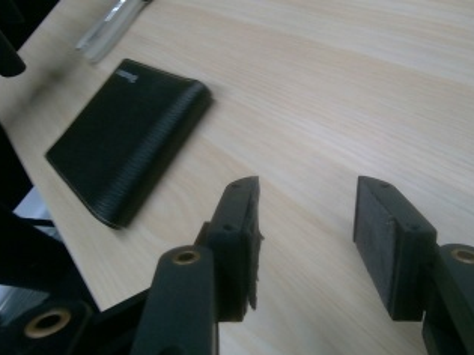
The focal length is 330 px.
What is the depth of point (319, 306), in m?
0.133
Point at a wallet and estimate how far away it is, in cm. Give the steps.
Location: (131, 136)
Edges: (81, 198), (168, 72)
Size in the image = √((168 - 81)² + (198 - 72)²) = 153 px
Actual size ≈ 9.8 cm
Depth = focal length × actual size / size in the image = 330 × 9.8 / 153 = 21.1 cm
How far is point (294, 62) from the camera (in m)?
0.189
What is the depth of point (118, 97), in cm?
23.1
